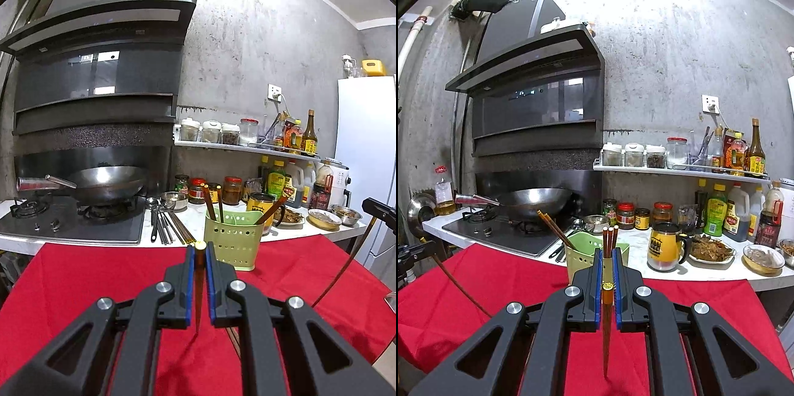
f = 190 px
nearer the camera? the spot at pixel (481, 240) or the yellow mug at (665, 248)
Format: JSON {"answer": "yellow mug at (665, 248)"}
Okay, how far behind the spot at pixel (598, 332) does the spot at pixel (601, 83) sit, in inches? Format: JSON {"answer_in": 17.5}
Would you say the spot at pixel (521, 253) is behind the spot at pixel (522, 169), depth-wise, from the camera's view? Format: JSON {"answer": false}
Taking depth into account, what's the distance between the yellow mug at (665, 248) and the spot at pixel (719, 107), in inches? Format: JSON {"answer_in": 28.4}
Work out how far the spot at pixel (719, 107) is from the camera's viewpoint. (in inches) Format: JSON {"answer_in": 26.4}
